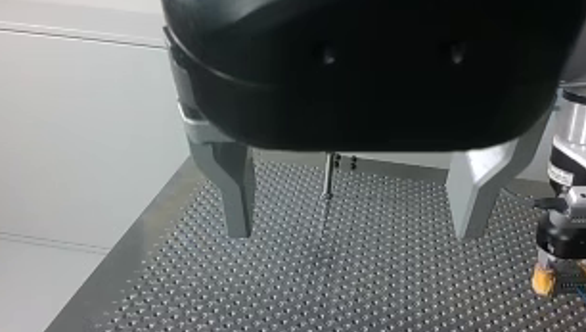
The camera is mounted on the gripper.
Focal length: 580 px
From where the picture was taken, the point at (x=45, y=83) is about 1726 millimeters away.
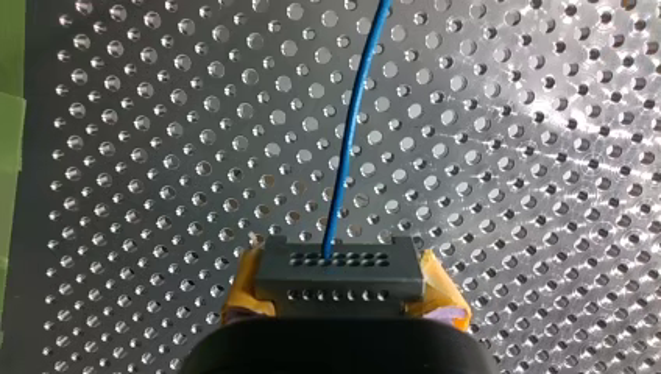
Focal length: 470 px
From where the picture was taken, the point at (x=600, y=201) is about 288 millimeters away.
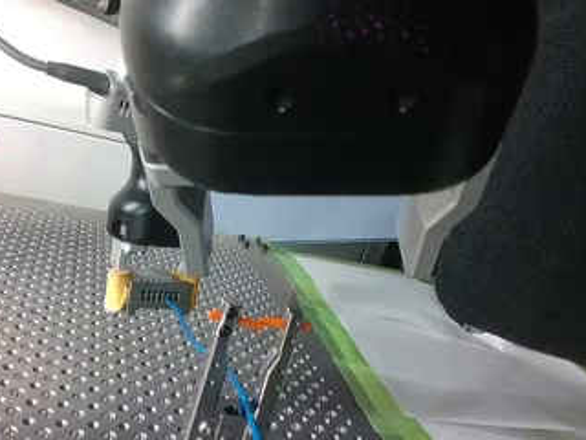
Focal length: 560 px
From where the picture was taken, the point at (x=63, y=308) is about 494 millimeters away.
